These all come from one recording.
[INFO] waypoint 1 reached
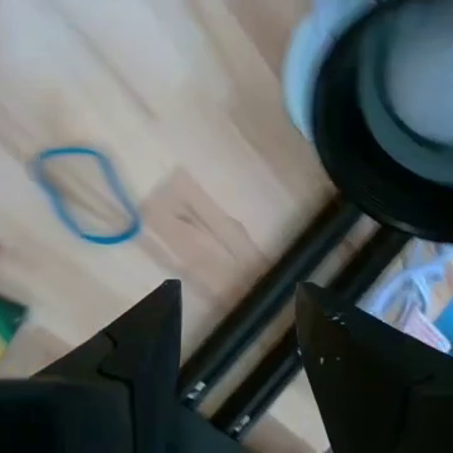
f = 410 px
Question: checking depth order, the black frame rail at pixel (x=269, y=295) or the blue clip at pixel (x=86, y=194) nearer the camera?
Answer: The blue clip

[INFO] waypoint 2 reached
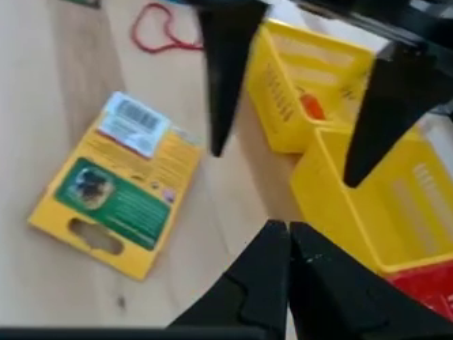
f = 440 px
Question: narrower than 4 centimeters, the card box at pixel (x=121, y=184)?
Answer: No

